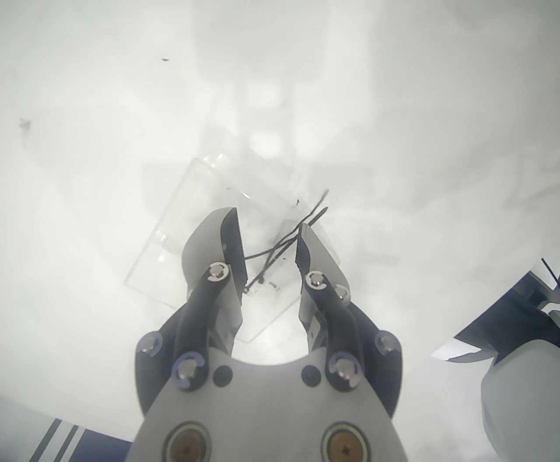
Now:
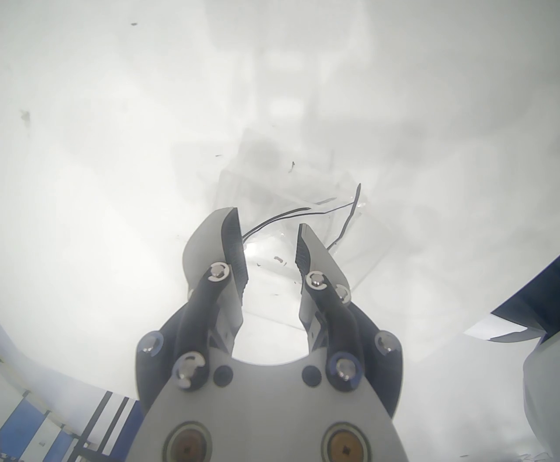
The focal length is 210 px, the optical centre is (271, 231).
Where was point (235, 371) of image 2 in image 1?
on the gripper
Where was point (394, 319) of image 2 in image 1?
hidden
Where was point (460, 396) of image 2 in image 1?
[422, 417]
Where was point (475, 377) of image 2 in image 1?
[435, 398]
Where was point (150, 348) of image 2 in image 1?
on the gripper
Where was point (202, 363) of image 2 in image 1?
on the gripper
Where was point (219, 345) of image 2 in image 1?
on the gripper
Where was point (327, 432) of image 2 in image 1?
on the gripper
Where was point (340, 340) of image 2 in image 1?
on the gripper
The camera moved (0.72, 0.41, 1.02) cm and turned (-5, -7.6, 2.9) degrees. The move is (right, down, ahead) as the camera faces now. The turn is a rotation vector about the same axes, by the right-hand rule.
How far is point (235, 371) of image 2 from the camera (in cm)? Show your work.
In image 1: it moves with the camera, so can't triangulate
Estimated depth ≈ 6.0 cm
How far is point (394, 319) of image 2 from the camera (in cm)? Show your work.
In image 1: hidden, so can't triangulate
Estimated depth ≈ 20.0 cm
